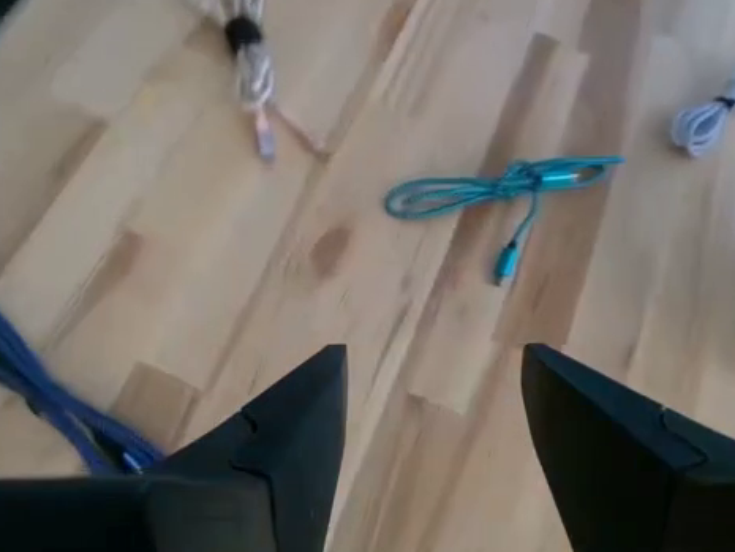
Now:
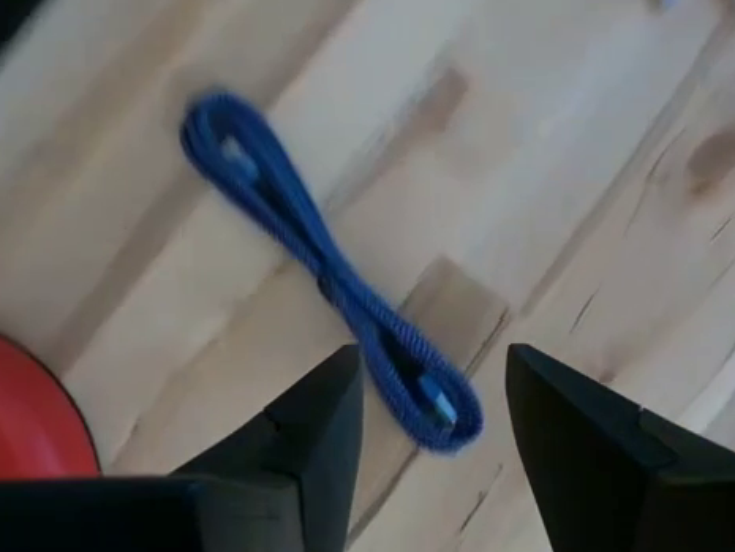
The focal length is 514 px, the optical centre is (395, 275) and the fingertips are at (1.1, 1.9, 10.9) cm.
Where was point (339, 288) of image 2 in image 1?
[48, 405]
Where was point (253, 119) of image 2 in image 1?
out of view
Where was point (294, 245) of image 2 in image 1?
[12, 384]
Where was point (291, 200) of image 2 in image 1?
[6, 352]
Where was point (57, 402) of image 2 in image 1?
out of view
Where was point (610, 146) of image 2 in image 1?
[253, 258]
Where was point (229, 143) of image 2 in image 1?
out of view
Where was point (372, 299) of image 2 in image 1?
[77, 406]
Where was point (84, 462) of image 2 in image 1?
out of view
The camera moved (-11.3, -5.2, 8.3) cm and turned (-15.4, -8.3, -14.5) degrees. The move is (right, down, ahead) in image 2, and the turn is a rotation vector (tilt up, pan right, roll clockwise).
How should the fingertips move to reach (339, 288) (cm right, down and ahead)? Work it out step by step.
In image 1: (48, 405)
Lens distortion: small
Corrected for the turn = (48, 405) rotated by (15.4, 8.3, 14.5) degrees = (147, 187)
Shift in x = 147 - 339 = -192 px
Pixels from centre = 147 - 395 = -248 px
Depth = (focal length · move right - pixels from centre · move ahead) / shift = (514 · (-11.3) - (-248) · 8.3) / (-192) = (-5808.2 - (-2058.4)) / (-192) = -3749.8 / (-192) = 19.5 cm
Right of the camera = (x - centre x) · depth / focal length = (339 - 395) · 19.5 / 514 = -2.1 cm
Down from the camera = (y - centre y) · depth / focal length = (288 - 275) · 19.5 / 514 = 0.5 cm
Offset = (right, down, depth) - fingertips = (-2.1, 0.5, 19.5) - (1.1, 1.9, 10.9) = (-3.2, -1.4, 8.6) cm
Would closing now pinch that exact spot? no
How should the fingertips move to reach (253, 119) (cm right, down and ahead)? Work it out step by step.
In image 1: out of view, so can't triangulate
Estimated depth ≈ 19.4 cm
Right of the camera = (x - centre x) · depth / focal length = (253 - 395) · 19.4 / 514 = -5.4 cm
Down from the camera = (y - centre y) · depth / focal length = (119 - 275) · 19.4 / 514 = -5.9 cm
Offset = (right, down, depth) - fingertips = (-5.4, -5.9, 19.4) - (1.1, 1.9, 10.9) = (-6.5, -7.8, 8.5) cm
Would closing now pinch that exact spot? no
